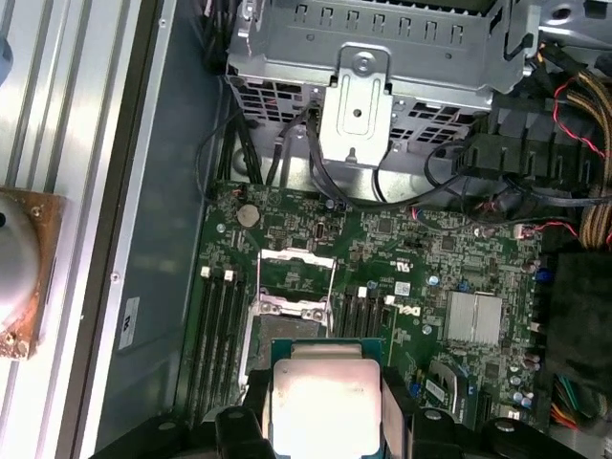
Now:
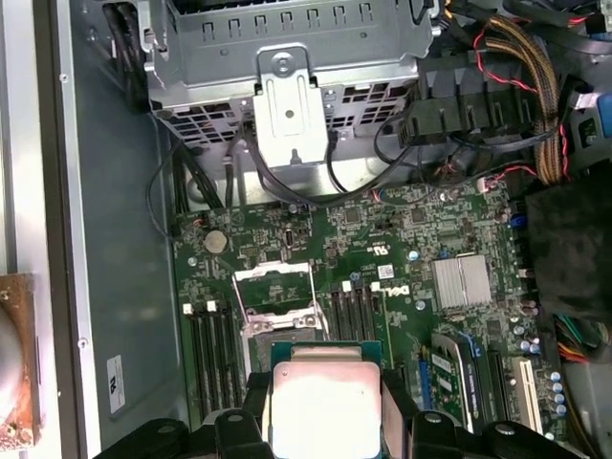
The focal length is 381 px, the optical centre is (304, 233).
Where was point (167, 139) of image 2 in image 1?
[227, 105]
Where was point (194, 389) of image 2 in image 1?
[190, 349]
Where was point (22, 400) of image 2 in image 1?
[27, 313]
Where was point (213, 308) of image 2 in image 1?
[230, 278]
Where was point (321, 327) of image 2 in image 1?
[327, 324]
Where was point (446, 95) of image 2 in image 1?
[512, 135]
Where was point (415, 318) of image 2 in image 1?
[418, 341]
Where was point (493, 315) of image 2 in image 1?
[495, 359]
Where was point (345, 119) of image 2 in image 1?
[404, 131]
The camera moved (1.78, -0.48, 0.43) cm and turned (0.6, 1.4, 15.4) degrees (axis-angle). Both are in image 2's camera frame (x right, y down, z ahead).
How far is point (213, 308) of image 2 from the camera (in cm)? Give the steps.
Match in image 1: (230, 278)
Lens distortion: small
With the camera's turn undone = (230, 278) rotated by (-0.6, -1.4, -15.4) degrees = (236, 302)
Parallax in x = 236 - 213 = 23 px
Pixels from centre = 236 - 304 = -68 px
Depth = (focal length * move right - pixels from centre * move ahead) / parallax = (381 * 1.78 - (-68) * 0.43) / 23 = (678.18 - (-29.24)) / 23 = 707.42 / 23 = 30.8 cm
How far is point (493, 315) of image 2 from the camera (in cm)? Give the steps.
Match in image 1: (495, 359)
Lens distortion: small
With the camera's turn undone = (495, 359) rotated by (-0.6, -1.4, -15.4) degrees = (511, 308)
Parallax in x = 511 - 493 = 18 px
Pixels from centre = 511 - 304 = 207 px
Depth = (focal length * move right - pixels from centre * move ahead) / parallax = (381 * 1.78 - 207 * 0.43) / 18 = (678.18 - 89.01) / 18 = 589.17 / 18 = 32.7 cm
